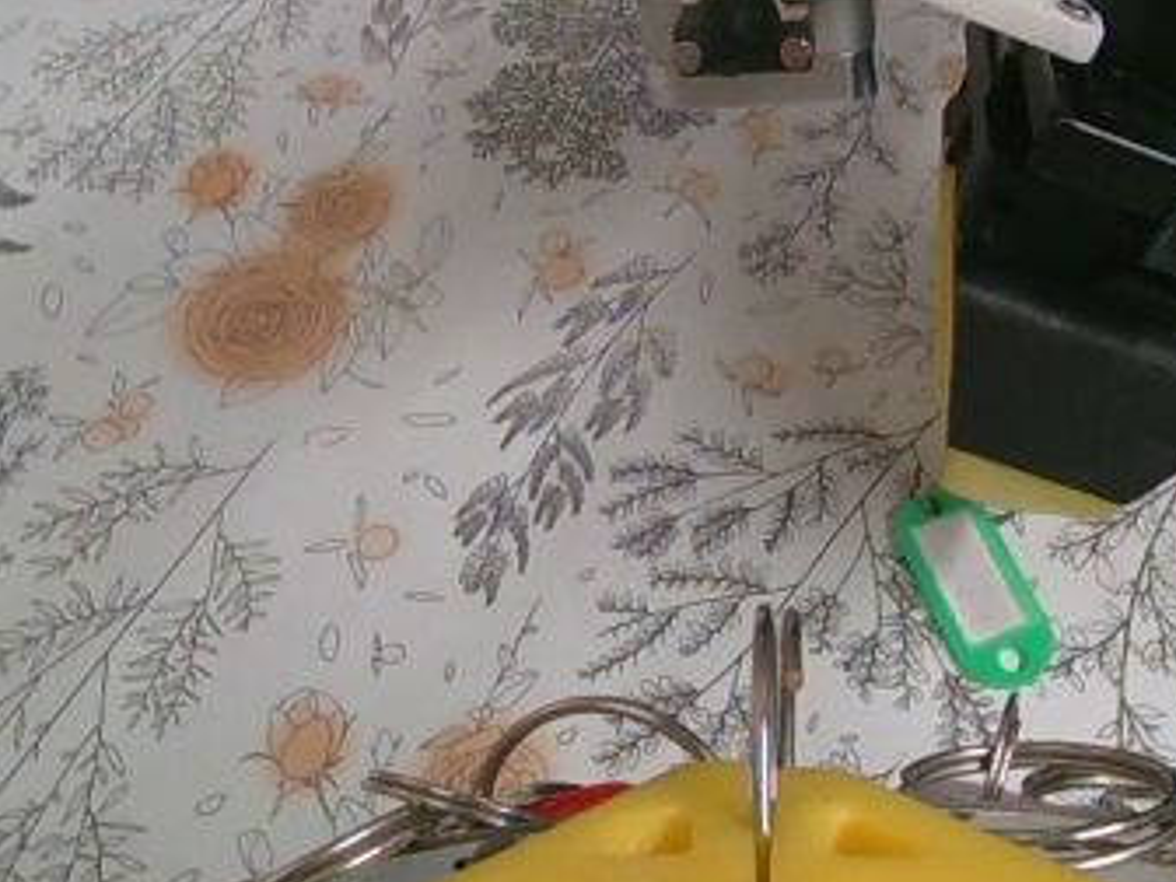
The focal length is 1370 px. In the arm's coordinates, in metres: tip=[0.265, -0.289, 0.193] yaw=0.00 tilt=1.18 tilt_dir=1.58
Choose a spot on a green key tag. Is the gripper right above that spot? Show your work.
Green key tag: pixel (960, 561)
Spot straight below the gripper: below the picture
Error right in the picture ~ 0.044 m
Error up in the picture ~ 0.128 m
Picture right, in the arm's axes = (cos(yaw), sin(yaw)) = (cos(0.00), sin(0.00)) = (1.000, 0.000)
Picture up, in the arm's axes = (-sin(yaw), cos(yaw)) = (0.000, 1.000)
Move = error right * picture right + error up * picture up = 0.044 * (1.000, 0.000) + 0.128 * (0.000, 1.000) = (0.044, 0.128) m
Goal = tip + move = (0.265, -0.289) + (0.044, 0.128) = (0.309, -0.161) m
Length of the move = sqrt(0.044**2 + 0.128**2) = 0.135 m
Lined up (within 0.02 m)? 0.135 >= 0.02, so no
